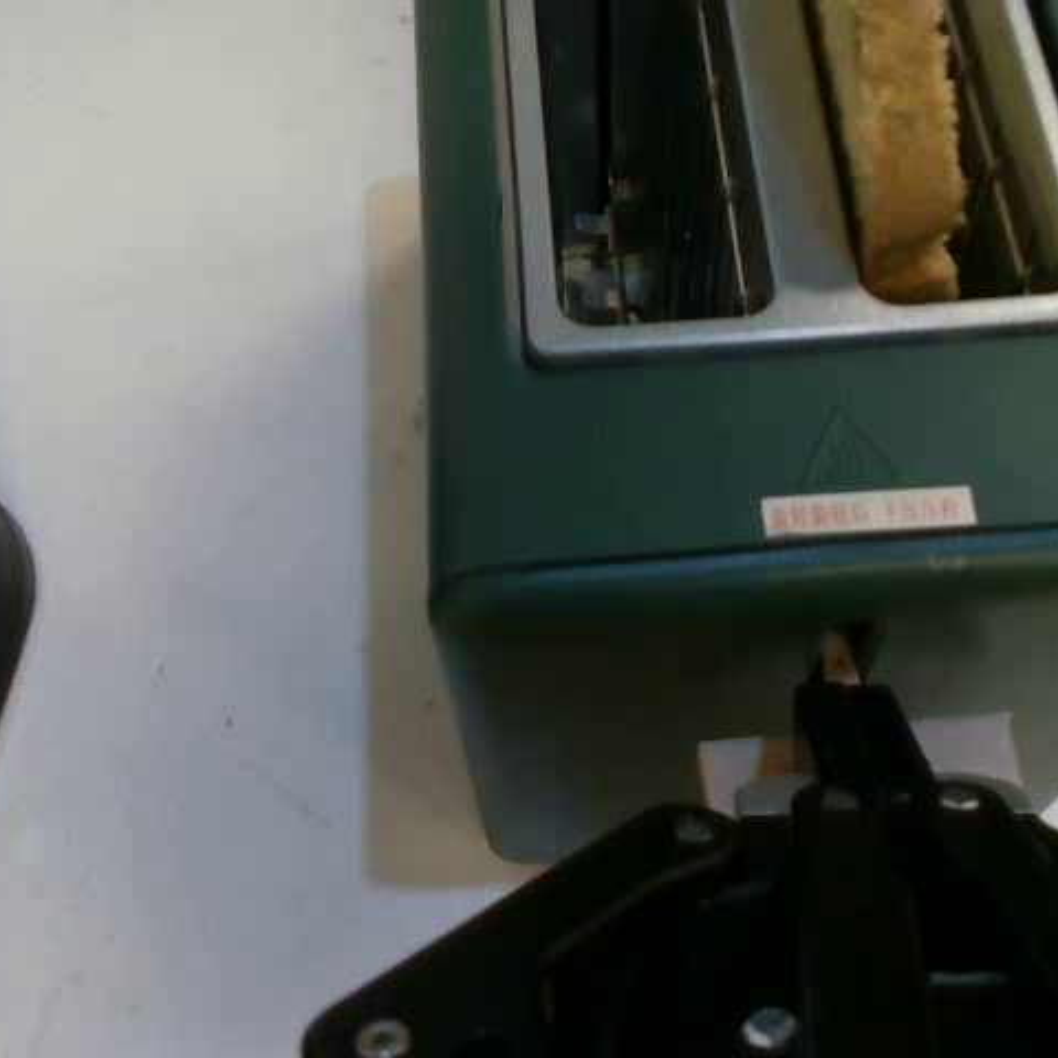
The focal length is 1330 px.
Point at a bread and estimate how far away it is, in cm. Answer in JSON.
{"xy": [880, 45], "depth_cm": 20.4}
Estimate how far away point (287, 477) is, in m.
0.394
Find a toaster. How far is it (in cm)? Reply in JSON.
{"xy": [708, 457], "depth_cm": 20.1}
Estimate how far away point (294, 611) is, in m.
0.374
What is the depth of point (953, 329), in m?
0.210
